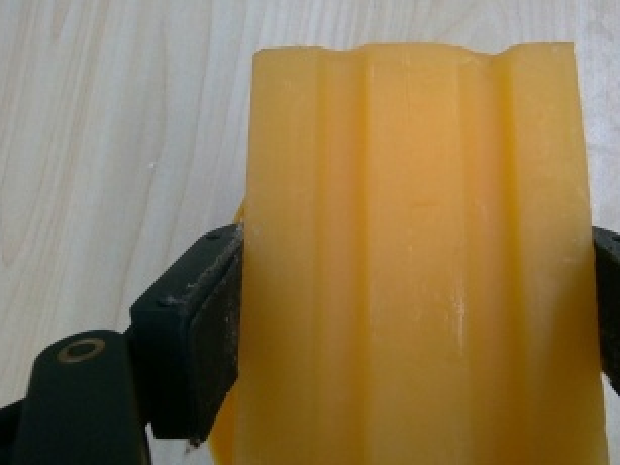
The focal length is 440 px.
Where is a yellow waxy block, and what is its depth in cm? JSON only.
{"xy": [421, 360], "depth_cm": 7.7}
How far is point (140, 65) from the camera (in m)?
0.188
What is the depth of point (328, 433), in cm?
7.6
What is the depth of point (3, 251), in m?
0.178
